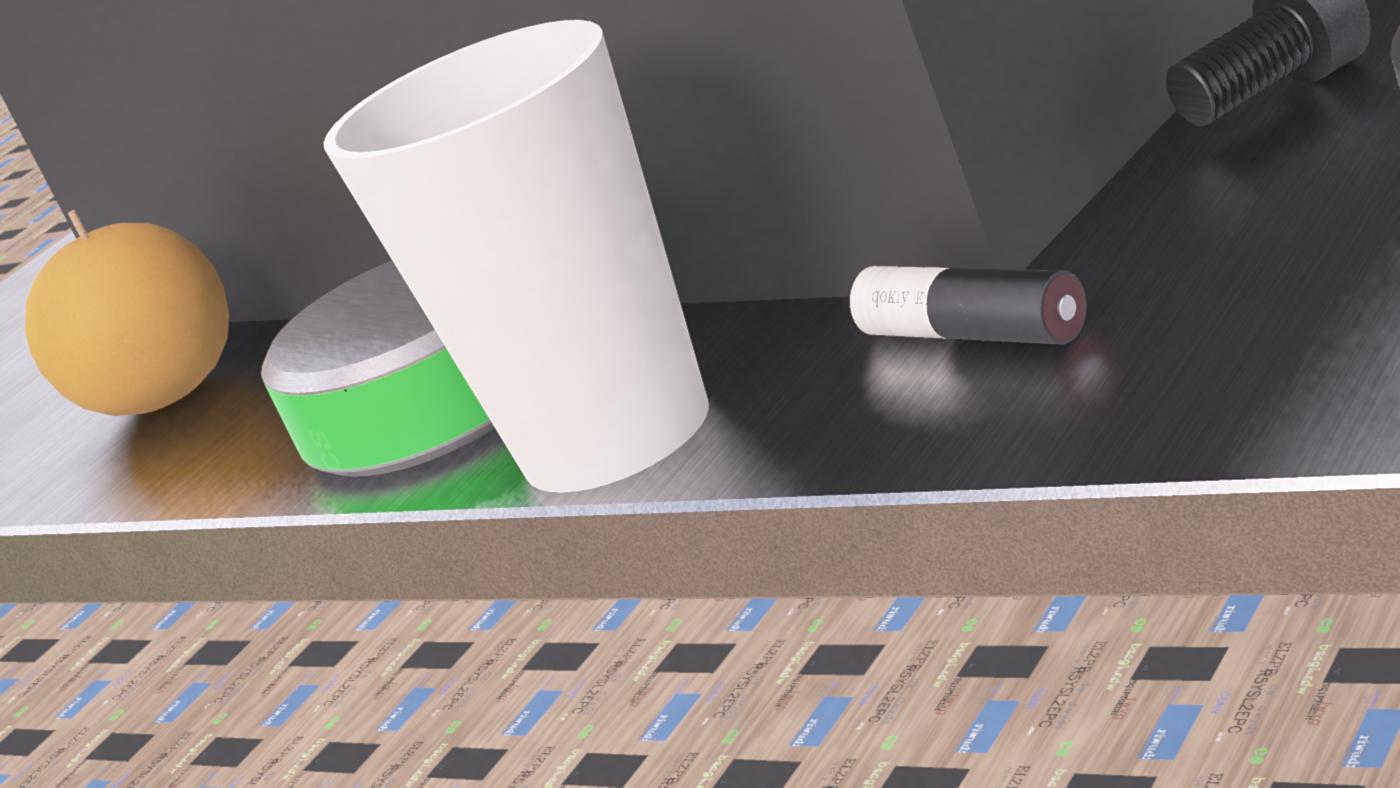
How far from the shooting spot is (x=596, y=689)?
2.12 meters

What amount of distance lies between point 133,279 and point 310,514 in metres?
0.14

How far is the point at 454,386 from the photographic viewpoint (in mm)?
674

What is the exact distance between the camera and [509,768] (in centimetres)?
205.6

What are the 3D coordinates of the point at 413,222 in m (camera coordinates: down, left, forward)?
(-0.042, 0.070, 0.591)

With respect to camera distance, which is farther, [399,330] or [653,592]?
[399,330]

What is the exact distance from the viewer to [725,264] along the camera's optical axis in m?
0.70

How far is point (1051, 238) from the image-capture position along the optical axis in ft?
2.16

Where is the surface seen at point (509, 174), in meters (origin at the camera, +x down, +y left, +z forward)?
(-0.053, 0.046, 0.581)

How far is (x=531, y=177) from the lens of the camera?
584mm

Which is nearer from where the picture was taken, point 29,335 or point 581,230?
point 581,230

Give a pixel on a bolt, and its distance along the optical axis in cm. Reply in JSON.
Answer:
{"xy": [1268, 54], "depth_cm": 67.1}

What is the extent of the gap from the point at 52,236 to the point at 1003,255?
3.79m

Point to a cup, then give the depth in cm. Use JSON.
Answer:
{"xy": [533, 248], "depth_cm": 59.1}

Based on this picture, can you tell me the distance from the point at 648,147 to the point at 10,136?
465.4cm

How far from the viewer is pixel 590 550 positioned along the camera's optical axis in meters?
0.63

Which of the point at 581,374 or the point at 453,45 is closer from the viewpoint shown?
the point at 581,374

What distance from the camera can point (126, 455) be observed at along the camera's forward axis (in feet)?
2.56

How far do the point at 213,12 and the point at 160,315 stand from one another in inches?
3.89
